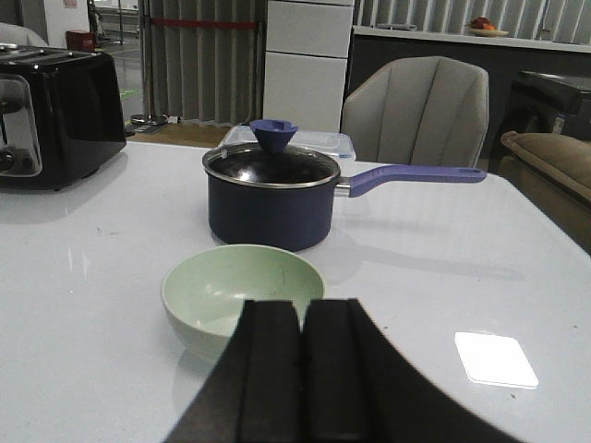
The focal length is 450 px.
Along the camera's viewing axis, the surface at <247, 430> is 7.1 cm out.
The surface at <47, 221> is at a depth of 58.1 cm.
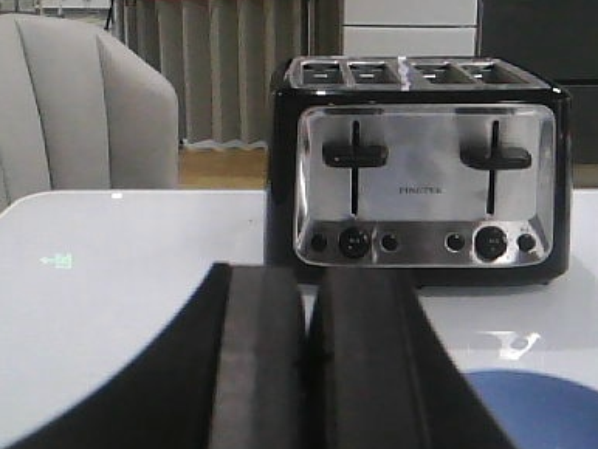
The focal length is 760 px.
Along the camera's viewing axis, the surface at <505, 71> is 71.8 cm out.
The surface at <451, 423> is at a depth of 8.2 cm.
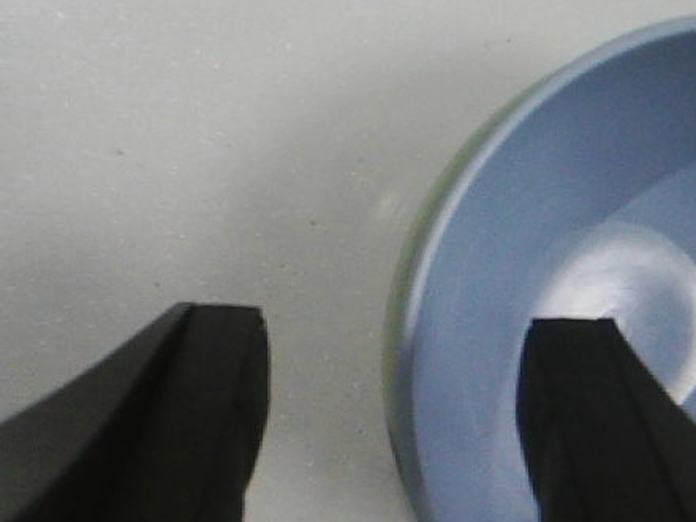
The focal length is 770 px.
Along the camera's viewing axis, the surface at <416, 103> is 20.8 cm out.
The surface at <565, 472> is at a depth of 8.7 cm.
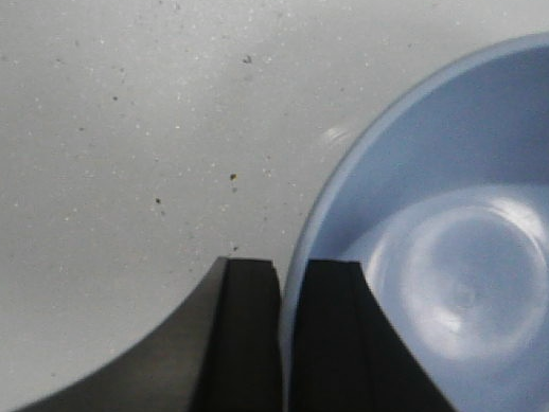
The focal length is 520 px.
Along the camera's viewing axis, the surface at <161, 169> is 16.2 cm out.
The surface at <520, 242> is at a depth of 16.5 cm.
